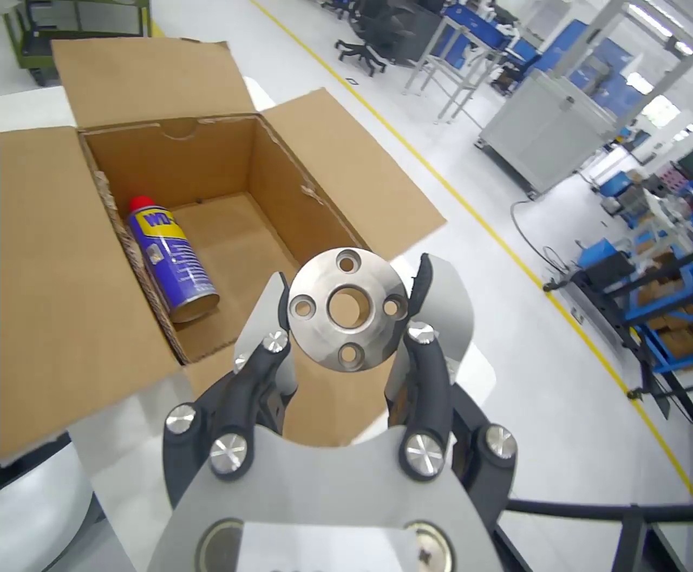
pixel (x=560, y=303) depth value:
1.9 metres
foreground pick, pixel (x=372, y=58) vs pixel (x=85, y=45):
pixel (x=85, y=45)
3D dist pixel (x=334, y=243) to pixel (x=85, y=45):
0.4 metres
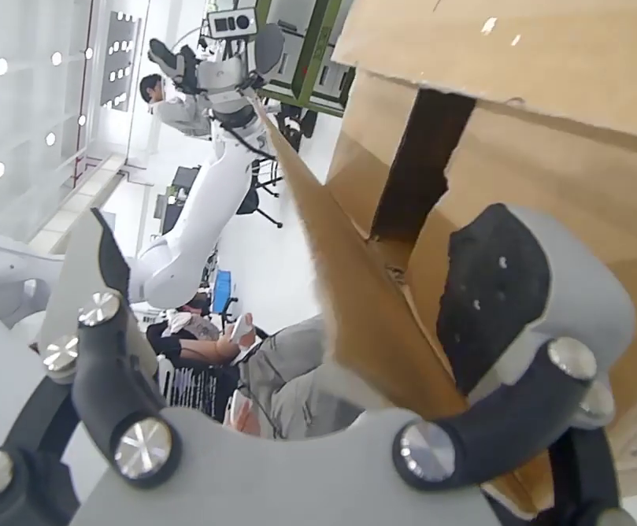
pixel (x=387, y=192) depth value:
0.3 metres
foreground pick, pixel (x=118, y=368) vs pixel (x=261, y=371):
pixel (x=118, y=368)
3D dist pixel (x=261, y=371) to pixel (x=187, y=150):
5.5 metres
